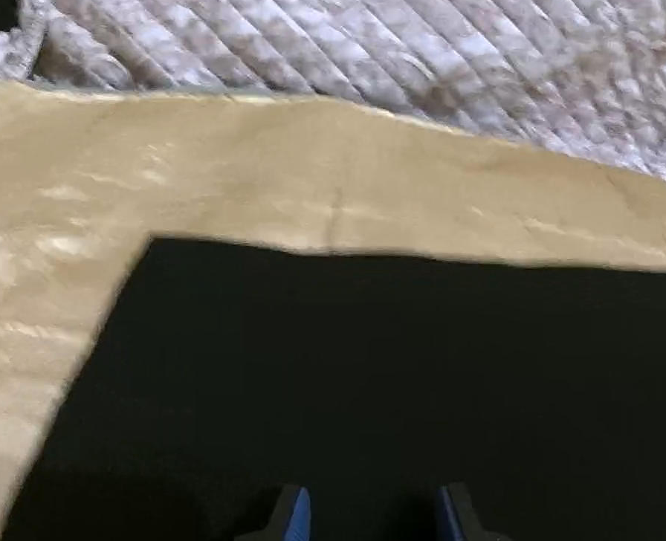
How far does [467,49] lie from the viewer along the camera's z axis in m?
0.415

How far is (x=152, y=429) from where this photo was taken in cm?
13.7

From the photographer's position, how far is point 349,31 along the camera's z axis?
1.398 feet

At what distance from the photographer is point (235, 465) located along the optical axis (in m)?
0.129

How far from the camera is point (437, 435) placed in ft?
0.465

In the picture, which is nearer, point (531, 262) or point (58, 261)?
point (58, 261)

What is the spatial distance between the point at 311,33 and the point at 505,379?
15.71 inches

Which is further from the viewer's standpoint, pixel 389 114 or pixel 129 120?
pixel 389 114

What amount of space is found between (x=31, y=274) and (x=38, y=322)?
0.044 metres

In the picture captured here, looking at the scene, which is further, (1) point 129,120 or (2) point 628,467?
(1) point 129,120

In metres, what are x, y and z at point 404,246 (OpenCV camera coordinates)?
(0.037, -0.013, 0.236)

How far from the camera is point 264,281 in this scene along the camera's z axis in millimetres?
200

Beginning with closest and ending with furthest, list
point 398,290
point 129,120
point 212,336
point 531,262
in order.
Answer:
point 212,336
point 398,290
point 531,262
point 129,120

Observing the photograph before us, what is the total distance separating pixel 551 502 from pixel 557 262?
0.161 m

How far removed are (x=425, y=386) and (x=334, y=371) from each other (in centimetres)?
3.3

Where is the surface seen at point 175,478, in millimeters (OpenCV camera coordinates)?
(-50, 61, 124)

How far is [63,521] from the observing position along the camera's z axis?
107 mm

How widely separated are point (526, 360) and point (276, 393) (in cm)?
10.0

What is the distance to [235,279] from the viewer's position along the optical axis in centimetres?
20.0

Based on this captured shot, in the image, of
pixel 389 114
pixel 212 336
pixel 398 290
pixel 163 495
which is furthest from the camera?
pixel 389 114

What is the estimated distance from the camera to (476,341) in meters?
0.178

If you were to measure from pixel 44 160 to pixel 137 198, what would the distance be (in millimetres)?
111

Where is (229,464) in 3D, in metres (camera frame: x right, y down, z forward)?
(-0.033, 0.058, 0.130)
